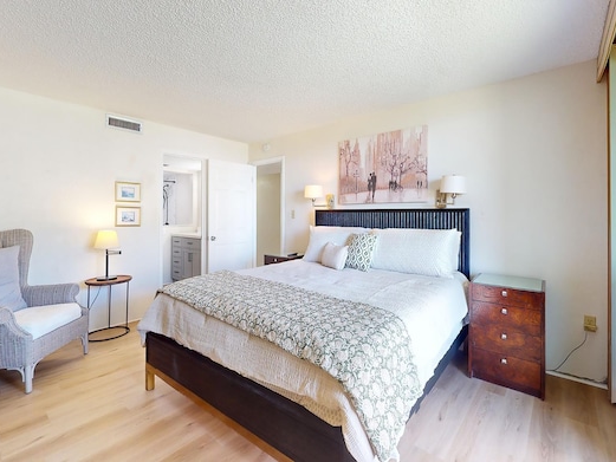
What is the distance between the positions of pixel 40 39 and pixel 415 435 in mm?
3396

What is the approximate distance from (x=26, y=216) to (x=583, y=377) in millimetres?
5024

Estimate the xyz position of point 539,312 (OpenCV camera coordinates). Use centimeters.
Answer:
(159, 56, 198)

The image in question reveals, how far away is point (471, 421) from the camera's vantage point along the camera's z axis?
1778mm

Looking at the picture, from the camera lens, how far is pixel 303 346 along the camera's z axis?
1229 mm

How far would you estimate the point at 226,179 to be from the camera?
424 centimetres

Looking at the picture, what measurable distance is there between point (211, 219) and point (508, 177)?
3.43 m

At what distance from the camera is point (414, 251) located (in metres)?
2.52

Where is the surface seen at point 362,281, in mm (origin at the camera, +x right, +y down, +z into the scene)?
(412, 381, 2212)

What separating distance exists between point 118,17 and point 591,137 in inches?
130

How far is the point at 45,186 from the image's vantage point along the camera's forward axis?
9.97 ft

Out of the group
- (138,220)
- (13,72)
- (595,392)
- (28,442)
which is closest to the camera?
(28,442)

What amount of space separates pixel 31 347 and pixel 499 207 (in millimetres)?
3789

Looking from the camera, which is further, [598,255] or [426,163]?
[426,163]

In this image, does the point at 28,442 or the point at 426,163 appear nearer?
the point at 28,442

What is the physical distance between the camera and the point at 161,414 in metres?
1.90

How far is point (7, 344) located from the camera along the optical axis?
2087 mm

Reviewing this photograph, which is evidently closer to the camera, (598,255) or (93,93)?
(598,255)

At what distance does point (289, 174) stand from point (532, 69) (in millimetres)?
2856

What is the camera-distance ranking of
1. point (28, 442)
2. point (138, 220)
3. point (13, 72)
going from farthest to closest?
point (138, 220) → point (13, 72) → point (28, 442)

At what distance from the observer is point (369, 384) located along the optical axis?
1.10 metres

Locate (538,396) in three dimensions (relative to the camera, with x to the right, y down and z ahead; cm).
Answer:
(159, 114, 200)

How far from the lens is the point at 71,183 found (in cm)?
319
